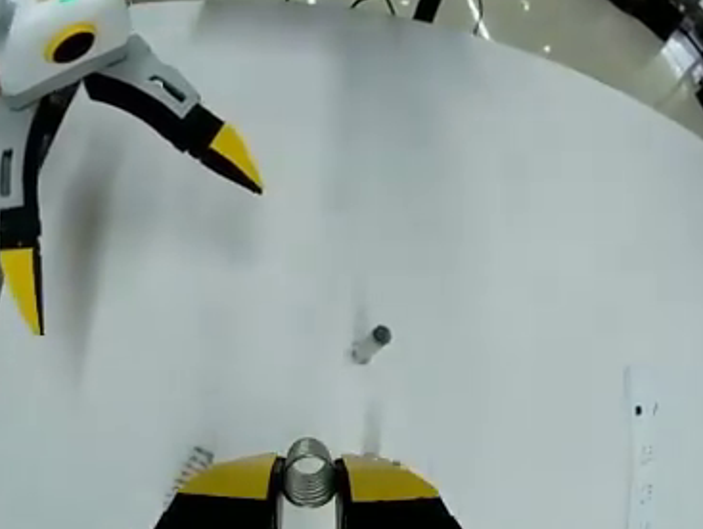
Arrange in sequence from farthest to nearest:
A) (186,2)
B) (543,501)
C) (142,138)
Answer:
1. (186,2)
2. (142,138)
3. (543,501)

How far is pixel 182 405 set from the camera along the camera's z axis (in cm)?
24.2

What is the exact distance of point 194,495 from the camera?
0.257 ft

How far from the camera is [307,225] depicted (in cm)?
31.4

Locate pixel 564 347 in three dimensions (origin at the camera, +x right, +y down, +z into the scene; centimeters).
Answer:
(19.2, 7.1, 32.2)

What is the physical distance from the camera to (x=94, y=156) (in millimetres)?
300

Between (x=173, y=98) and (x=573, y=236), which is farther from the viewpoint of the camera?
(x=573, y=236)

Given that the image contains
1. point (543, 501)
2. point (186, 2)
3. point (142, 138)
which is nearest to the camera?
point (543, 501)

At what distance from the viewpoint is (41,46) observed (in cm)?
12.1

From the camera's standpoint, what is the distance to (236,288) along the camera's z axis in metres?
0.28

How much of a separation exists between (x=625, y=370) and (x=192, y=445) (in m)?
0.39

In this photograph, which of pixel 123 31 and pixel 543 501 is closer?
pixel 123 31

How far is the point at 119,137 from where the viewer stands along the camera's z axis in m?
0.31

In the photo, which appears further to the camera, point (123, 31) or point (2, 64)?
point (123, 31)

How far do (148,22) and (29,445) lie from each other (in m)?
0.47

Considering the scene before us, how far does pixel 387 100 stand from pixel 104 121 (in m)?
0.28

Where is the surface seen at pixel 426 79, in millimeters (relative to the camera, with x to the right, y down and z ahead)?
(88, -207, 419)

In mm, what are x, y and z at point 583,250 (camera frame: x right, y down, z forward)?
(241, -17, 371)

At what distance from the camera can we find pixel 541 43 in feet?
6.41

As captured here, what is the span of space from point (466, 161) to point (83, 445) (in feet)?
1.33

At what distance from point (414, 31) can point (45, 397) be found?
1.819ft

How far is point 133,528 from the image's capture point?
19.9 cm
